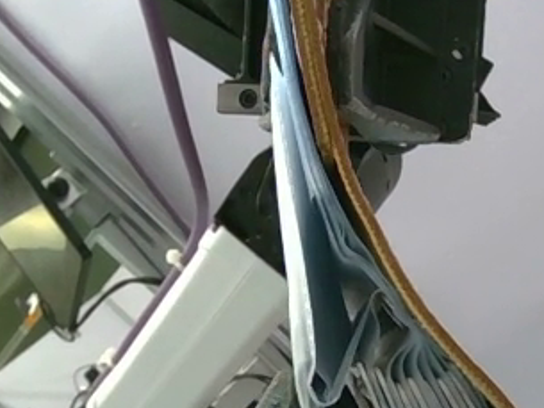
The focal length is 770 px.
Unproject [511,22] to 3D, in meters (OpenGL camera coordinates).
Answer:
(0.187, 0.141, -0.604)

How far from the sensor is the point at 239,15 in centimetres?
32.9

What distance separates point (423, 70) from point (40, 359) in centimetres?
391.1

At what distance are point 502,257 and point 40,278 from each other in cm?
48.7

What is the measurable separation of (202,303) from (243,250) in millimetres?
38

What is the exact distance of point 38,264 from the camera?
81.0cm

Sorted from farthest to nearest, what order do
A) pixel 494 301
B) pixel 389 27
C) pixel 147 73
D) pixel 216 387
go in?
pixel 147 73 > pixel 494 301 > pixel 216 387 > pixel 389 27

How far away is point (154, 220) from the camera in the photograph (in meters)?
0.788

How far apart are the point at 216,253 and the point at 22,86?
502 millimetres

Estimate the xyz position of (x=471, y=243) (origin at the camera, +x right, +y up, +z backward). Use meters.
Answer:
(0.180, -0.035, -0.683)

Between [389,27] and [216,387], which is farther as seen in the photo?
[216,387]

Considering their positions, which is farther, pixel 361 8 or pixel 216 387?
pixel 216 387

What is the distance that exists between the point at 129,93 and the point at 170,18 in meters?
0.434

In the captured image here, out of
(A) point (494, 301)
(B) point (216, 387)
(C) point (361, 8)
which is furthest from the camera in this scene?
(A) point (494, 301)

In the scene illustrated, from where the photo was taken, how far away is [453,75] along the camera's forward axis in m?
0.225

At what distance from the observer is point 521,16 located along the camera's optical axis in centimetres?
60.0

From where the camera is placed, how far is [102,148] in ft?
2.620

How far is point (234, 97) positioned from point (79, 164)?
580 mm

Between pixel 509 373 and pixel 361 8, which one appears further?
pixel 509 373

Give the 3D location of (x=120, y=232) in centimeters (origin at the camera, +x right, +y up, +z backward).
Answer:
(-15.6, -3.1, -81.6)

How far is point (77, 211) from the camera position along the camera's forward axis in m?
0.814

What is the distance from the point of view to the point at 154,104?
768 mm

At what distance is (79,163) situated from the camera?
0.801 metres
